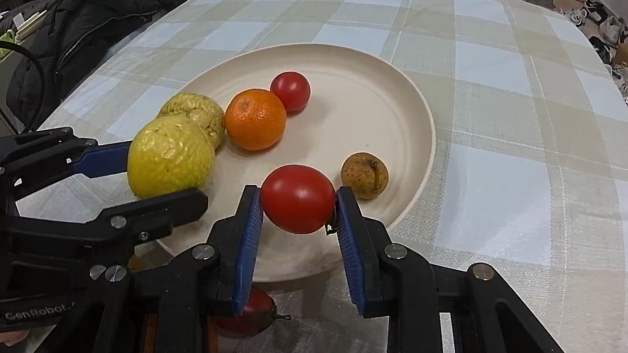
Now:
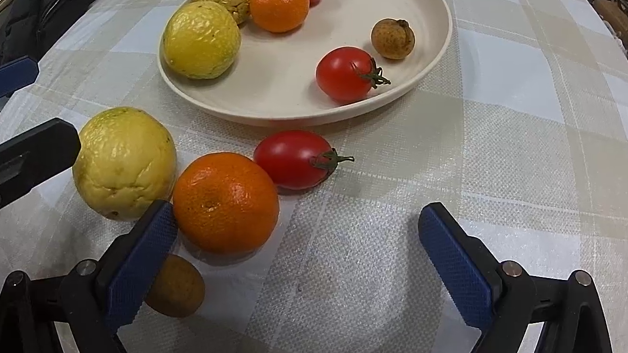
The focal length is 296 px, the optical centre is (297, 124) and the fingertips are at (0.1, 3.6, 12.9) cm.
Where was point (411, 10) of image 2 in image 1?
[398, 124]
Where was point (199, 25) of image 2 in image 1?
[164, 152]
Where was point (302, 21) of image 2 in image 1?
[278, 138]
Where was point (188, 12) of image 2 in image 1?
[154, 134]
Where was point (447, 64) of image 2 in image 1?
[427, 198]
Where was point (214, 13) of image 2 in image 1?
[182, 134]
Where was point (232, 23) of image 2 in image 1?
[203, 144]
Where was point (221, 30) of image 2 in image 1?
[187, 156]
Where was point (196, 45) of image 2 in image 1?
[159, 177]
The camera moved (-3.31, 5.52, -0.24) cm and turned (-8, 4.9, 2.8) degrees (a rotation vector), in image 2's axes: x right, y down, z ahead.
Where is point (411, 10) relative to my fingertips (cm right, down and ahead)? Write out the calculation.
Same point in image 1: (398, 124)
Lens distortion: too large to triangulate
Depth ≈ 19.6 cm
Right of the camera ≈ 8.4 cm
Down from the camera ≈ -8.5 cm
Offset = (right, down, depth) - fingertips = (8.4, -8.5, 19.6) - (0.1, 3.6, 12.9) = (8.3, -12.1, 6.7) cm
Would the fingertips close on that exact spot? no
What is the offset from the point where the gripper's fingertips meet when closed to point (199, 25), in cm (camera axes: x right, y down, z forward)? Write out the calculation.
Same point in image 1: (164, 152)
Lens distortion: too large to triangulate
Depth ≈ 14.7 cm
Right of the camera ≈ -5.3 cm
Down from the camera ≈ -5.3 cm
Offset = (right, down, depth) - fingertips = (-5.3, -5.3, 14.7) - (0.1, 3.6, 12.9) = (-5.4, -8.9, 1.8) cm
Would the fingertips close on that exact spot? no
